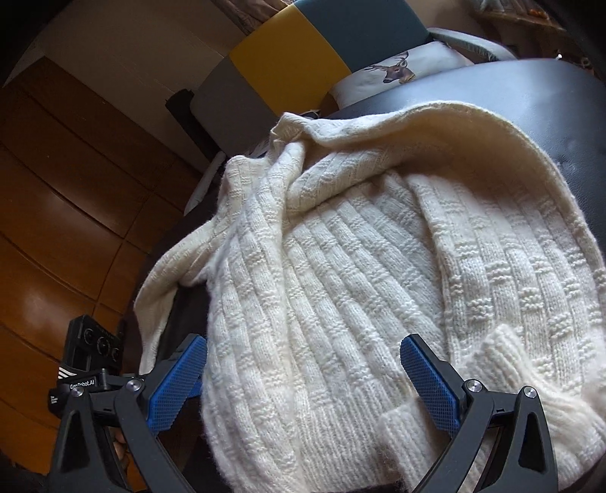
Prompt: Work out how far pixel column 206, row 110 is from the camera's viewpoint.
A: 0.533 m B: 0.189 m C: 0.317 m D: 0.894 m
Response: D

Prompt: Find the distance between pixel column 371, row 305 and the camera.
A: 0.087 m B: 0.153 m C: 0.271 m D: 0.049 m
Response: B

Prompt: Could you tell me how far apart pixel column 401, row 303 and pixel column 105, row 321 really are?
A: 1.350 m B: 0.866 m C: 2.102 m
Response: A

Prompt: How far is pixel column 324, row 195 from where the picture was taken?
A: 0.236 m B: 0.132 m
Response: A

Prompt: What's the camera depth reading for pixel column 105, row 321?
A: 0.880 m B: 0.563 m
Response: A

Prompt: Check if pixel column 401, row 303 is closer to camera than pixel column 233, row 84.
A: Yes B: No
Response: A

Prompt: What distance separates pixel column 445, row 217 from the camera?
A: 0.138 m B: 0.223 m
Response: A

